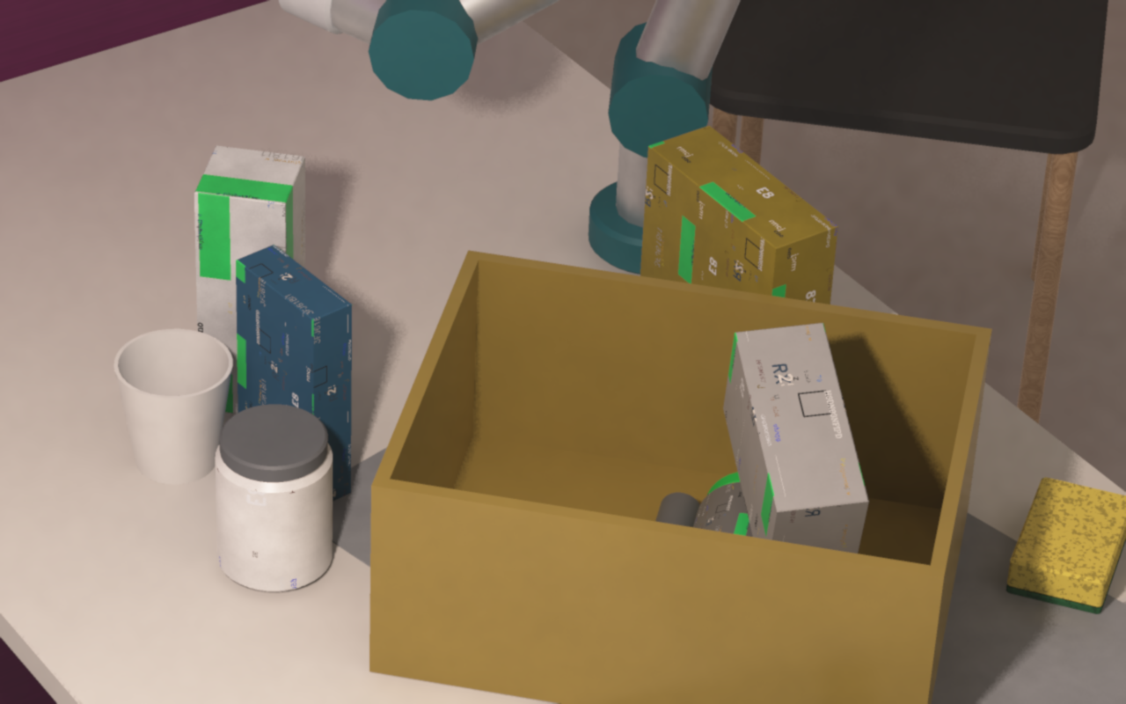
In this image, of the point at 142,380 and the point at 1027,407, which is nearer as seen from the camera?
the point at 142,380

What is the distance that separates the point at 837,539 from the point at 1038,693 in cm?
20.3

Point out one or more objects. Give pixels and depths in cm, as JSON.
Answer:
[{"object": "box", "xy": [296, 348], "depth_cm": 270.0}]

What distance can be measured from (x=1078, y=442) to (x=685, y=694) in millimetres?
1813

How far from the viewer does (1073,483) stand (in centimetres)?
278.2

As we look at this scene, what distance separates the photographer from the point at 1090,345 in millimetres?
4464

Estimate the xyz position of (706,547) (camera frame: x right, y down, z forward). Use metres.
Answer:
(0.099, 0.134, 2.492)

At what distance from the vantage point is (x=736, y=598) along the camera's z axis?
2512 mm

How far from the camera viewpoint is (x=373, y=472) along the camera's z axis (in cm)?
281.1

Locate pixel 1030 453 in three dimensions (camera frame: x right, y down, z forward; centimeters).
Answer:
(36.9, 8.0, 286.6)

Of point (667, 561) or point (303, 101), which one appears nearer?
point (667, 561)

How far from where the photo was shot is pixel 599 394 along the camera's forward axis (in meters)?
2.801

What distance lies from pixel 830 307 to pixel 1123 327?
184.6 centimetres

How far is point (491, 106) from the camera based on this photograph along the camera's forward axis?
3.251m

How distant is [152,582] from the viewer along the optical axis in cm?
269.5

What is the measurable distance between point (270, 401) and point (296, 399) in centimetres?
3.9

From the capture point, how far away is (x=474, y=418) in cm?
283.9

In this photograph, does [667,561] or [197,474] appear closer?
[667,561]
